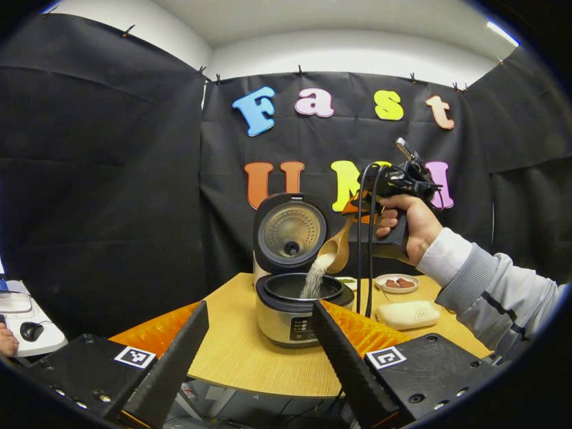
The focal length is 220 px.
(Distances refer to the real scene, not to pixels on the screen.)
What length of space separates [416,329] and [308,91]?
1.351 m

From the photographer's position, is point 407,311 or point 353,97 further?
point 353,97

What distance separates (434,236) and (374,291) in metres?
0.609

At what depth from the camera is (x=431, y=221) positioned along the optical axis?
10.95 inches

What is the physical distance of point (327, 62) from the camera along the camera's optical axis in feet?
3.841

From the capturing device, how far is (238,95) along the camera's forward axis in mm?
1122

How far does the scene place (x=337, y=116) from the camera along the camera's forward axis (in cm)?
108.0

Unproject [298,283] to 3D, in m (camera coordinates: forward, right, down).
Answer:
(0.592, 0.036, 0.221)

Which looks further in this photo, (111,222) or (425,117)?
(425,117)

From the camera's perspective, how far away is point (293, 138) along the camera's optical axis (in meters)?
1.099

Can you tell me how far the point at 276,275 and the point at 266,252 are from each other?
7.7 centimetres

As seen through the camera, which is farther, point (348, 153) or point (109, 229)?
point (348, 153)

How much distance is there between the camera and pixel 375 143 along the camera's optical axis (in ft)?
3.475

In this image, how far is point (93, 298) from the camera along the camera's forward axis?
552mm

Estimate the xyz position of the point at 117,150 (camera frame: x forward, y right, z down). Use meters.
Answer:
(0.662, -0.675, -0.292)

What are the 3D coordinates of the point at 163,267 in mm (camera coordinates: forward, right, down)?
(884, -567, 289)

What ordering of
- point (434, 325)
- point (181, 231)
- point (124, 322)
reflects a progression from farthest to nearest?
point (181, 231), point (124, 322), point (434, 325)

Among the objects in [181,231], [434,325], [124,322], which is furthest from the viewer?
[181,231]

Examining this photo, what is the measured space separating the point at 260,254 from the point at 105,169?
0.707 metres

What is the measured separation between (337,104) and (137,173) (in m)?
1.104

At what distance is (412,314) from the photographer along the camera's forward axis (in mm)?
445

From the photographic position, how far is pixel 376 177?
33.6cm

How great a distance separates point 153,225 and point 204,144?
0.581 meters
